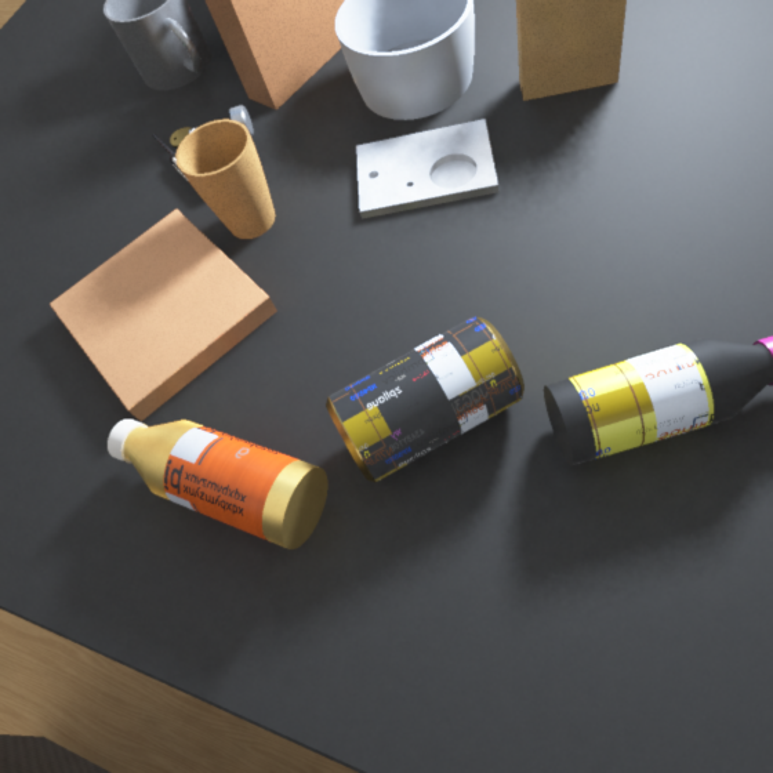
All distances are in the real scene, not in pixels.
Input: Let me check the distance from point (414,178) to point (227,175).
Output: 16.3 cm
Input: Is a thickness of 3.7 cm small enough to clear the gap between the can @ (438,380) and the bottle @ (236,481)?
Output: Nope
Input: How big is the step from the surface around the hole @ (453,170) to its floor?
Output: 0.8 cm
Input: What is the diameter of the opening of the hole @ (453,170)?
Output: 4.2 cm
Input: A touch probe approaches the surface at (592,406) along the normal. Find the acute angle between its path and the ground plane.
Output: 76°
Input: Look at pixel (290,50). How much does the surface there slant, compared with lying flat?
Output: 90°
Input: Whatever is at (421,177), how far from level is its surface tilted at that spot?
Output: 1°
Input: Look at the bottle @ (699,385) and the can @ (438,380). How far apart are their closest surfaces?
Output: 1.2 cm
